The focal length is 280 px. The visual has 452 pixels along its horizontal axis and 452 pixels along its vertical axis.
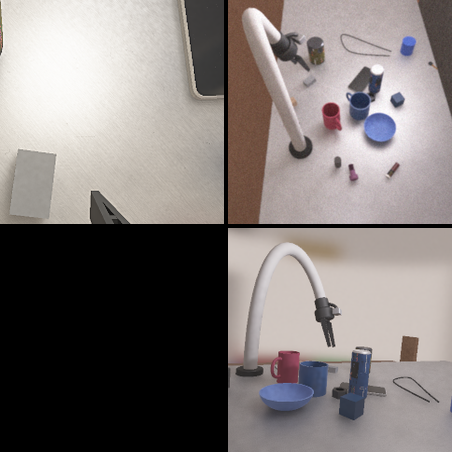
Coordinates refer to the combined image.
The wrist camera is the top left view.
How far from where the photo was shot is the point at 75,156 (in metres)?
0.240

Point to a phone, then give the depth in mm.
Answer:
(217,26), 309 mm

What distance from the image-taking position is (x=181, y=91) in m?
0.290

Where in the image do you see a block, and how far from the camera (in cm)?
[32, 184], 20.1 cm

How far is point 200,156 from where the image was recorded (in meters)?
0.280

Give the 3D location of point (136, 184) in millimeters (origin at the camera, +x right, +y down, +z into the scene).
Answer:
(21, 64, 253)

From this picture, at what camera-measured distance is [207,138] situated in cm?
28.7

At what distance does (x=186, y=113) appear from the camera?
28.6cm

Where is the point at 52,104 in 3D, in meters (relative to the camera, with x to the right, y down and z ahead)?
(-0.053, -0.007, 0.244)

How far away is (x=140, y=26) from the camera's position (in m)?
0.292

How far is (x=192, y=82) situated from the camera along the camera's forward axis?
28.8 cm

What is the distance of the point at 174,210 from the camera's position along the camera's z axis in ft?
0.850
